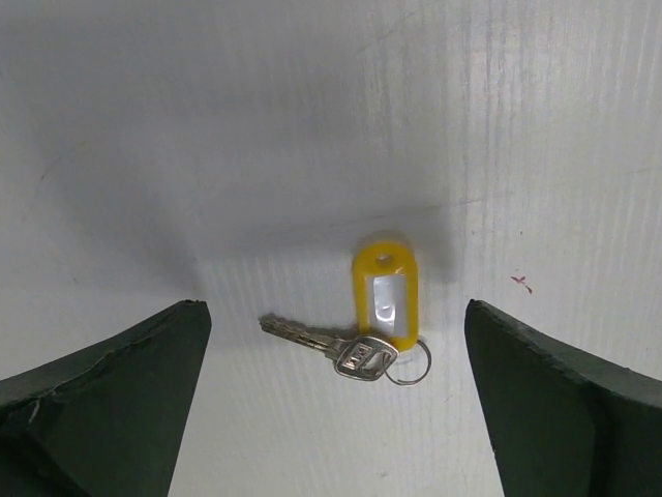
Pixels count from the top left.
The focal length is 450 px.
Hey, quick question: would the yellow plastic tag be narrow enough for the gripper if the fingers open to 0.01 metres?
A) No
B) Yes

A)

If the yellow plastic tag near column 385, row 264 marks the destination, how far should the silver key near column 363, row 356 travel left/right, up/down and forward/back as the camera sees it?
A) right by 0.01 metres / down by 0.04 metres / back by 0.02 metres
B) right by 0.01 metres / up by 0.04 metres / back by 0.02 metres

B)

